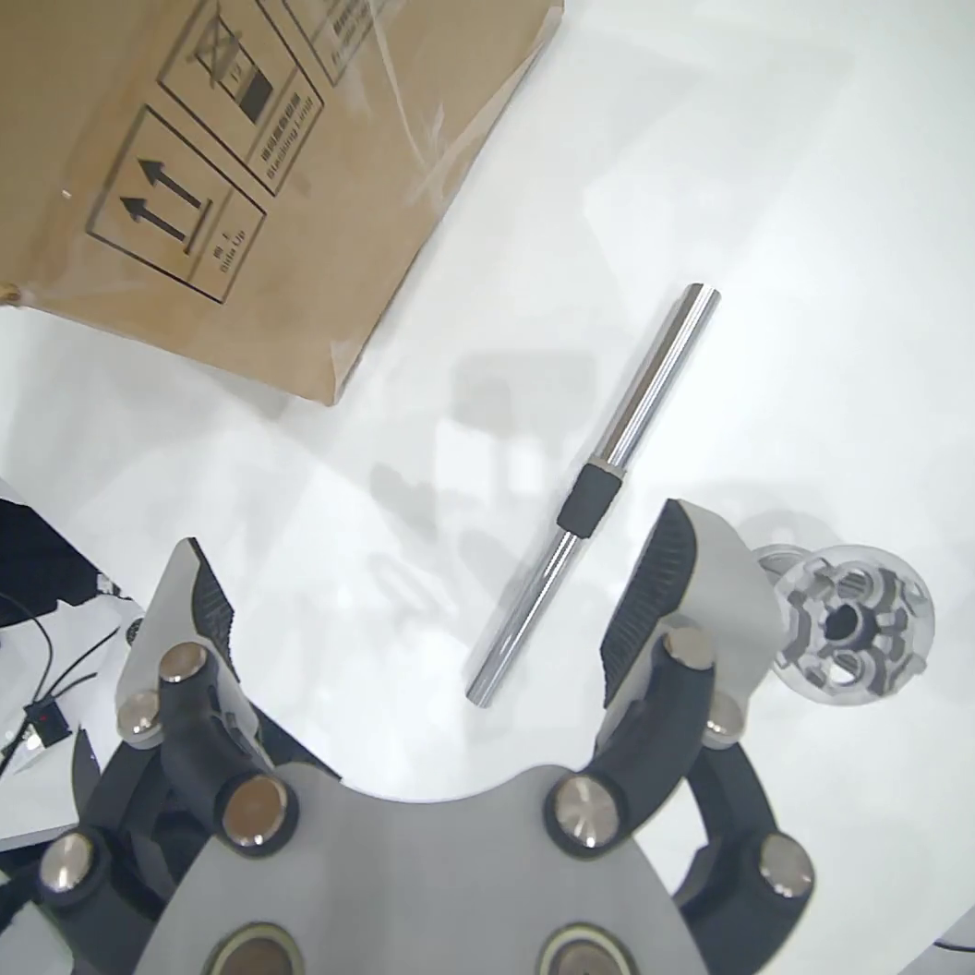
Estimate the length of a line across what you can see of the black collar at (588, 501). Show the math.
Actual size ≈ 3.6 cm
Edges: (571, 534), (608, 465)
Size in the image = √((608 - 571)² + (534 - 465)²) = 78 px
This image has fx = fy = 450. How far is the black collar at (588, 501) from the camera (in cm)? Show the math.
Distance from the camera = focal length × actual size / size in the image = 450 × 3.6 / 78 = 20.8 cm
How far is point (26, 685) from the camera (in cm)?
116.6
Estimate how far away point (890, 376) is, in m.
0.180
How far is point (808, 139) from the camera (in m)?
0.180
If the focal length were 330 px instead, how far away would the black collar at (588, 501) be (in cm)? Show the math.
Distance from the camera = focal length × actual size / size in the image = 330 × 3.6 / 78 = 15.2 cm
